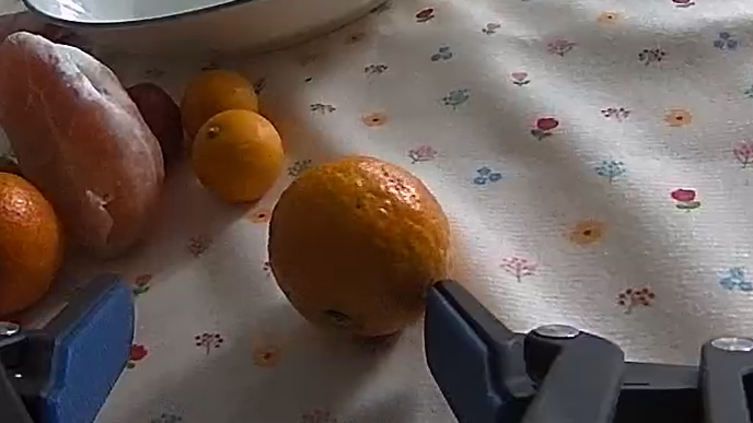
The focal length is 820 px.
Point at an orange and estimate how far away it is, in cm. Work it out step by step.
Position in the image: (360, 246)
Opposite edges: (272, 216), (445, 274)
Size in the image = sqrt((445 - 272)^2 + (274 - 216)^2) = 182 px
Physical size ≈ 3.8 cm
Depth = focal length * physical size / size in the image = 820 * 3.8 / 182 = 17.1 cm
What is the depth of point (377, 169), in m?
0.168
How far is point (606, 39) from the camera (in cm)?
23.1
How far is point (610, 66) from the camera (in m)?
0.222
